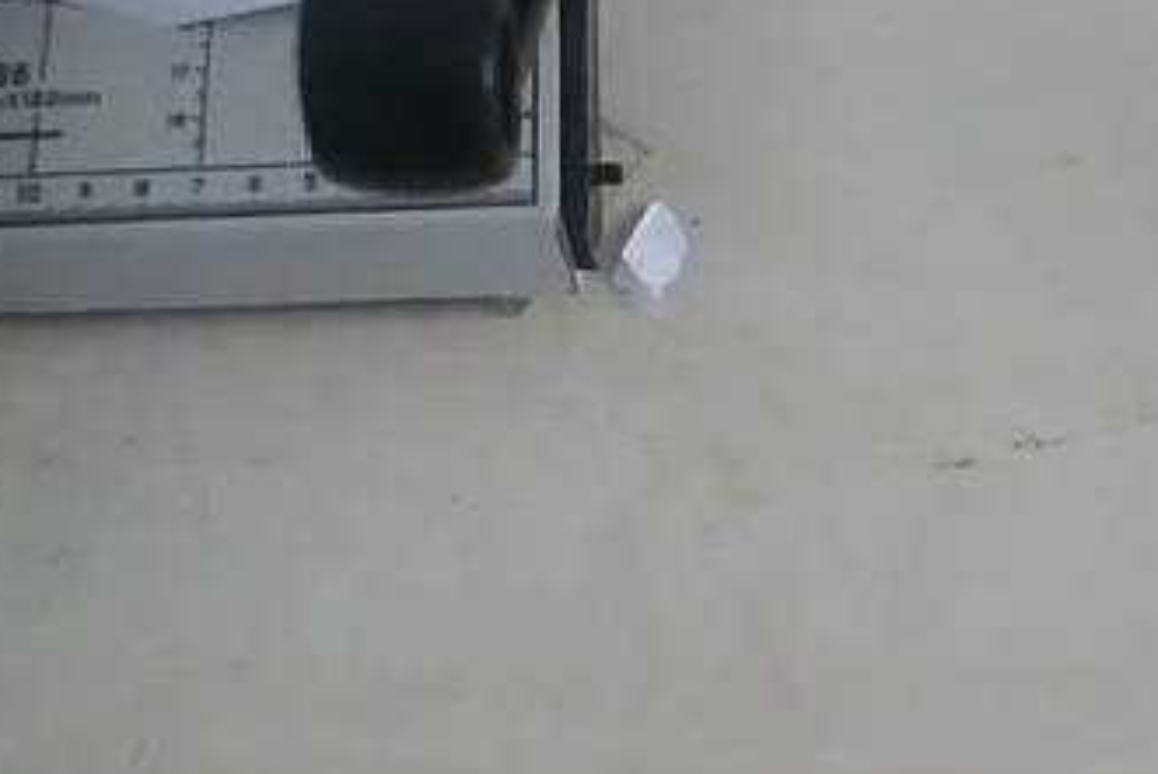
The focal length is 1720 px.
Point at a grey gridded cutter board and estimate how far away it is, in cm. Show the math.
Pixel: (124, 169)
Opposite edges: (174, 29), (182, 305)
Apparent span = √((182 - 174)² + (305 - 29)²) = 276 px
Real span ≈ 5.1 cm
Distance = focal length · real span / apparent span = 1720 · 5.1 / 276 = 31.8 cm
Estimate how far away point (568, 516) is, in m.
0.327
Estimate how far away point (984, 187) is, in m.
0.344
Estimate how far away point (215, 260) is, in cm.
31.9
